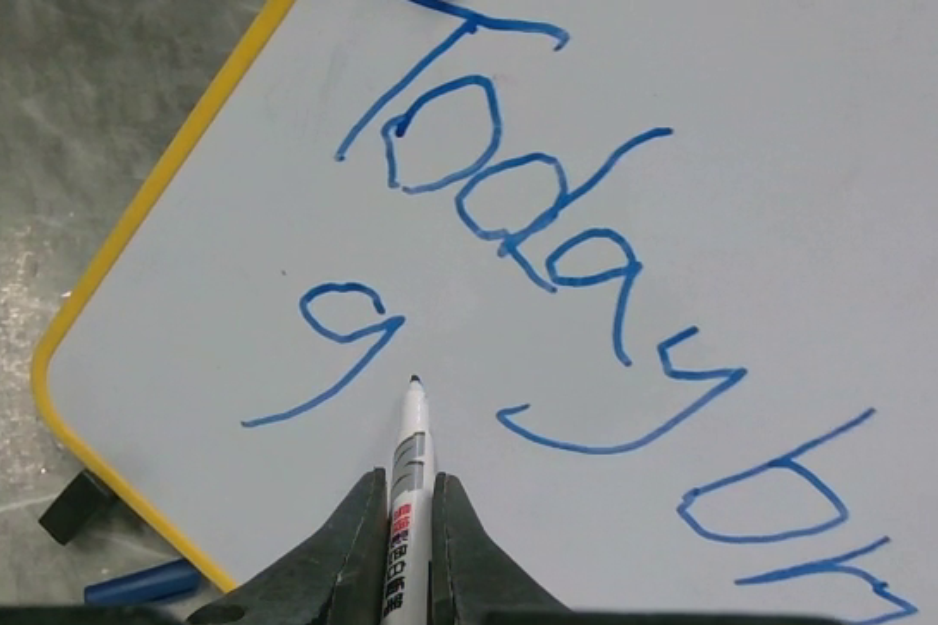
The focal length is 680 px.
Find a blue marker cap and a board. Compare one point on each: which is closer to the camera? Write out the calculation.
Blue marker cap: at (167, 581), depth ≈ 25.2 cm
Board: at (656, 236), depth ≈ 18.5 cm
Comparison: 18.5 < 25.2
Answer: board
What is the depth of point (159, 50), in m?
0.305
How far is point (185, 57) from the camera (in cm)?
30.8
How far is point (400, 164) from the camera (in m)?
0.192
